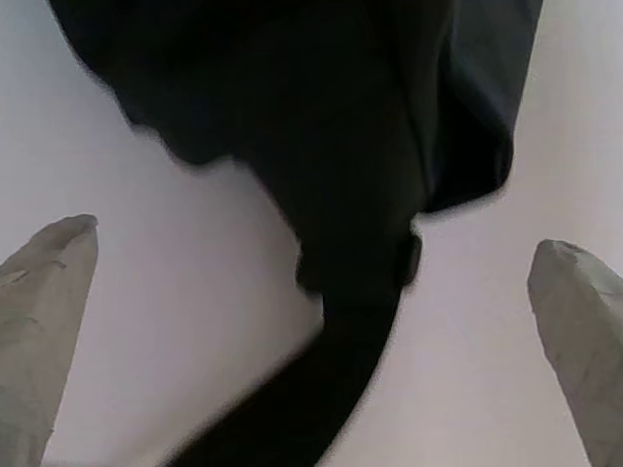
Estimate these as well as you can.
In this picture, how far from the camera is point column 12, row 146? 9.1 inches.
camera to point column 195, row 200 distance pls 10.0 inches.
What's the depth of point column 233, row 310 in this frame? 9.8 inches.
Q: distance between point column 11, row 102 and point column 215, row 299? 4.2 inches.
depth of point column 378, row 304 9.9 inches.
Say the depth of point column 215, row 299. 9.7 inches.
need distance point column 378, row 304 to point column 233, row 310 2.2 inches.
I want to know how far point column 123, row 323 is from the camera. 9.1 inches.
